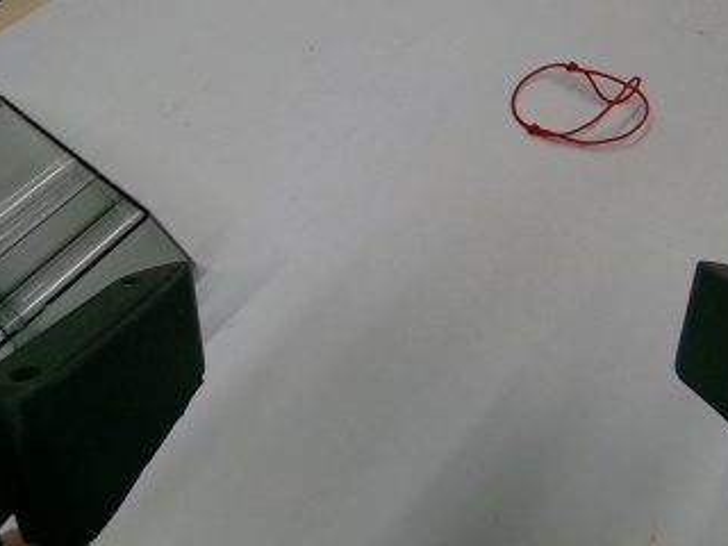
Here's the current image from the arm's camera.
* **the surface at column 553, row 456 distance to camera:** 15 cm.
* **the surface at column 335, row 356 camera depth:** 18 cm.
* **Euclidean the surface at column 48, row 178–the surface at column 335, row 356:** 18 cm.
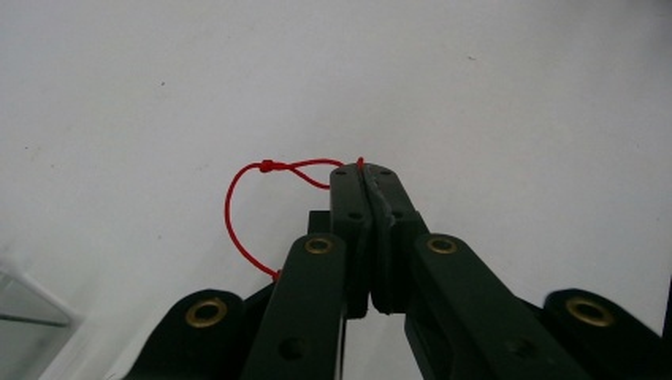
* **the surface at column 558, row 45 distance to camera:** 22 cm.
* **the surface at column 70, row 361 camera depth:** 15 cm.
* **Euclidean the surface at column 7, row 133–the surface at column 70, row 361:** 15 cm.
